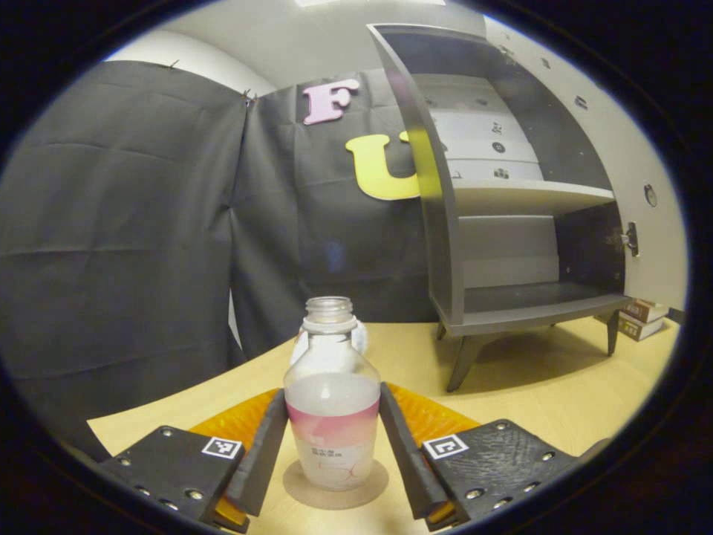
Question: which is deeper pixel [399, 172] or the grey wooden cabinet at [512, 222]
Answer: Pixel [399, 172]

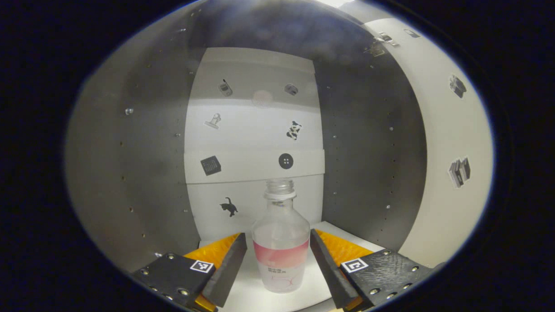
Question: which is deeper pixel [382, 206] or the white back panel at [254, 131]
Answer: The white back panel at [254, 131]

